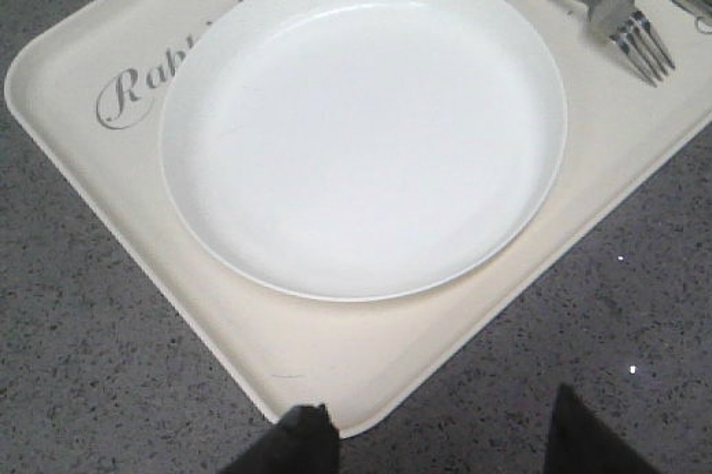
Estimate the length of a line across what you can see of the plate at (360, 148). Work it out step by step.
Real size ~ 18.0 cm
Opposite edges: (160, 150), (562, 150)
Apparent size = 562 - 160 = 402 px
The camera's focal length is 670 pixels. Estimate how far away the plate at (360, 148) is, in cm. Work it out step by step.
Depth = focal length * real size / apparent size = 670 * 18.0 / 402 = 30.0 cm
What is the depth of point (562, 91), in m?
0.308
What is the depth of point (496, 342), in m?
0.285
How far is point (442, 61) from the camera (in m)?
0.339
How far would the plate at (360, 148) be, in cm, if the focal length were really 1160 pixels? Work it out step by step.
Depth = focal length * real size / apparent size = 1160 * 18.0 / 402 = 51.9 cm
